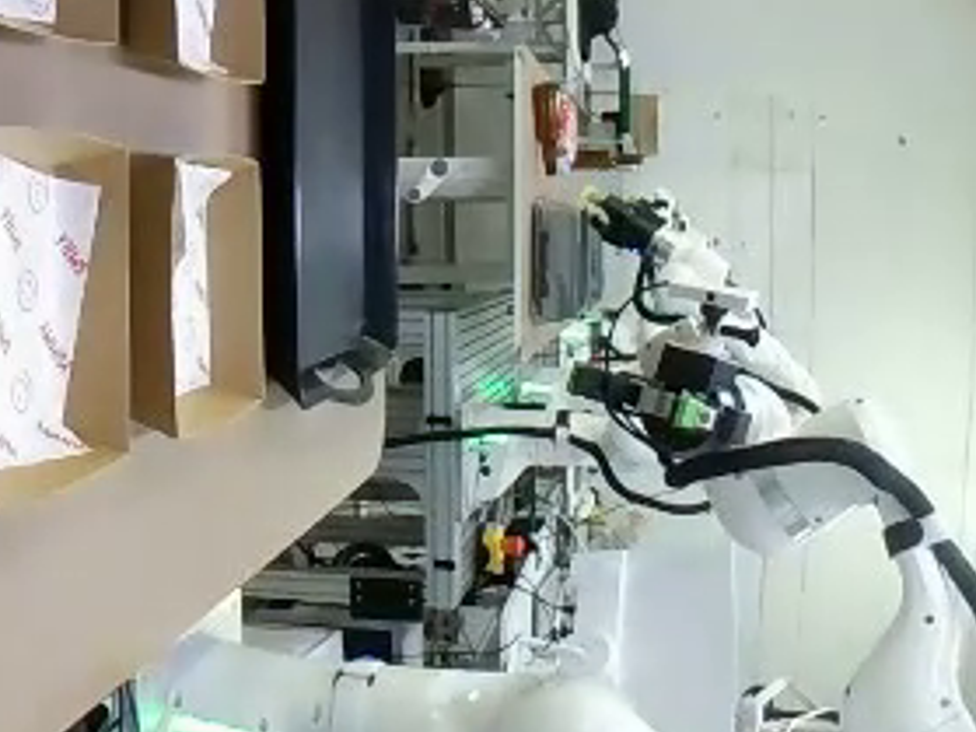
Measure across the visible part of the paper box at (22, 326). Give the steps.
Physical span ≈ 16.0 cm
Edges: (22, 131), (22, 502)
Apparent span = 502 - 131 = 371 px
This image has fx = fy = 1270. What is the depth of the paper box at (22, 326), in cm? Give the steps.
Depth = focal length × physical span / apparent span = 1270 × 16.0 / 371 = 54.8 cm
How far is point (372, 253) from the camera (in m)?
1.08
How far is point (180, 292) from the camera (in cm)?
69.3
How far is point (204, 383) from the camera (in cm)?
74.7
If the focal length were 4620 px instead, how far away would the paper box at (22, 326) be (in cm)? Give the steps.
Depth = focal length × physical span / apparent span = 4620 × 16.0 / 371 = 199.2 cm
